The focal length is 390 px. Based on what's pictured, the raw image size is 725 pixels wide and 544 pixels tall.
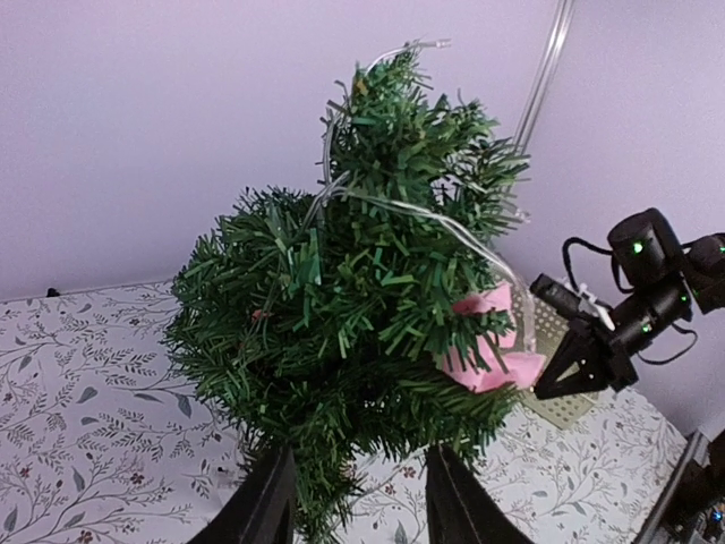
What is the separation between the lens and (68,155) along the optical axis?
420mm

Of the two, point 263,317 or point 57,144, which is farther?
point 57,144

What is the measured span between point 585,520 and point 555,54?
3.045ft

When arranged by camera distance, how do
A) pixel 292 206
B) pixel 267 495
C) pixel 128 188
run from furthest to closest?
pixel 128 188, pixel 292 206, pixel 267 495

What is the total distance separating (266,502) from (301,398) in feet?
0.35

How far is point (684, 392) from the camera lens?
57.9 centimetres

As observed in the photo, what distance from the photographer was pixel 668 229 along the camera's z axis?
301mm

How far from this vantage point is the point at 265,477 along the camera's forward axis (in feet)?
0.24

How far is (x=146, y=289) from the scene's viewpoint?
0.56m

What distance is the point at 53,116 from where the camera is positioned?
1.240ft

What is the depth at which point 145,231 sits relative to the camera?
552mm

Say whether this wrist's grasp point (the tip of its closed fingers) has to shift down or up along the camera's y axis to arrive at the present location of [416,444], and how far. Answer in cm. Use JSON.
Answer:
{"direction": "down", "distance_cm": 4.4}

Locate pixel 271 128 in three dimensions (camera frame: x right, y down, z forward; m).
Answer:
(-0.137, -0.216, 0.568)

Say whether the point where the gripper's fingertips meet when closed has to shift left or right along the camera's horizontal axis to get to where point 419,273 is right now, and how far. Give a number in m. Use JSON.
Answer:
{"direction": "right", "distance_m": 0.022}

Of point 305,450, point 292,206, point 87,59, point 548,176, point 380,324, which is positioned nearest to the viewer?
point 305,450

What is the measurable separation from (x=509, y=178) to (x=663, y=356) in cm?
77.1

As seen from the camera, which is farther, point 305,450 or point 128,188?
point 128,188

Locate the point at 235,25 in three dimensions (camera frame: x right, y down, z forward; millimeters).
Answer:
(-172, -334, 444)

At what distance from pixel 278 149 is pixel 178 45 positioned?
232mm

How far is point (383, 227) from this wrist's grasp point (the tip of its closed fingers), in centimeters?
7.8

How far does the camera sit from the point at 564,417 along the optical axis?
0.50m

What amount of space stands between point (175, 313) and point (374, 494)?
0.38 m

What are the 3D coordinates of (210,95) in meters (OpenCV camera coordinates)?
(-0.213, -0.245, 0.488)

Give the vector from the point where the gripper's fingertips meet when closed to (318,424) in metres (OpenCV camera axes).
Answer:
(-0.017, 0.012, 0.054)

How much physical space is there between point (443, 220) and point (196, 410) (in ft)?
1.36

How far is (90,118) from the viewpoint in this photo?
411 millimetres

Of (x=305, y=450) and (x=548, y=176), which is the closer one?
(x=305, y=450)
